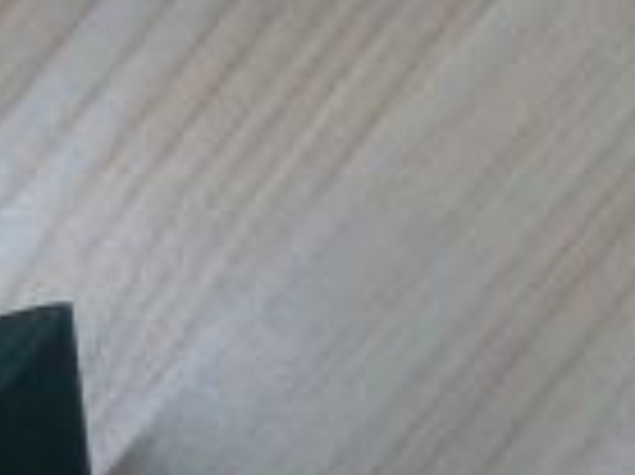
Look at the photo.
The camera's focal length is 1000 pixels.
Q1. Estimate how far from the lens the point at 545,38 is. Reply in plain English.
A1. From the lens, the point at 545,38 is about 5in away.

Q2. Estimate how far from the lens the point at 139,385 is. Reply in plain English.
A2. From the lens, the point at 139,385 is about 4in away.

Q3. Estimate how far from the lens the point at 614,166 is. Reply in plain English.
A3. From the lens, the point at 614,166 is about 5in away.

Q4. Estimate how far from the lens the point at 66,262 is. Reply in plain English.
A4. From the lens, the point at 66,262 is about 5in away.

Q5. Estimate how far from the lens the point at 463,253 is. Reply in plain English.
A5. From the lens, the point at 463,253 is about 5in away.

